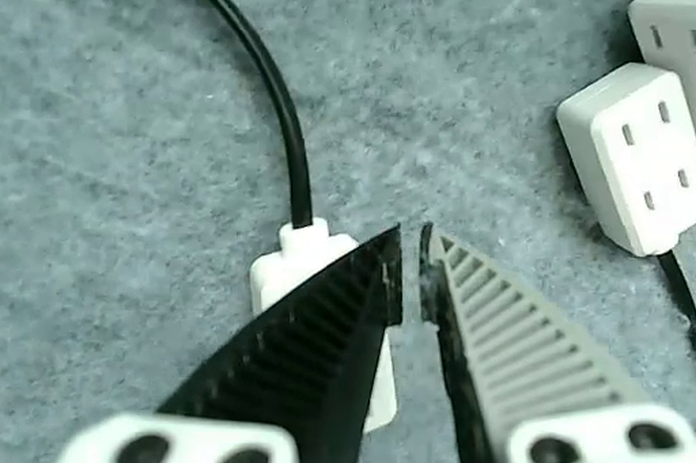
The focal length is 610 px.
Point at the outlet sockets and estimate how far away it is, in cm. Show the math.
Position in the image: (653, 154)
Opposite edges: (608, 75), (673, 246)
Span in pixels = sqrt((673 - 608)^2 + (246 - 75)^2) = 183 px
True span ≈ 5.3 cm
Distance from the camera = focal length * true span / span in pixels = 610 * 5.3 / 183 = 17.7 cm
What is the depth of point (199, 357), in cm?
16.2
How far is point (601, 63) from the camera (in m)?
0.18
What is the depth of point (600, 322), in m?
0.20
